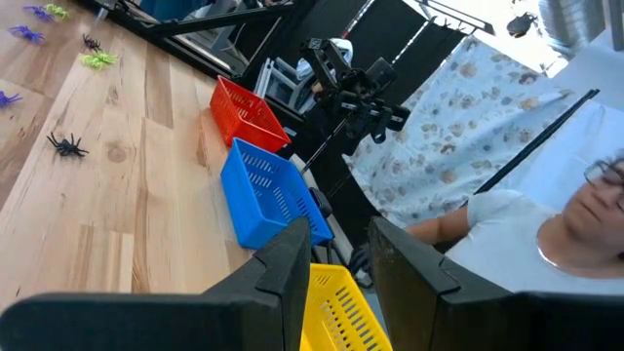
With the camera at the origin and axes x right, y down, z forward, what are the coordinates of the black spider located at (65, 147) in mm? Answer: (-238, -30, 300)
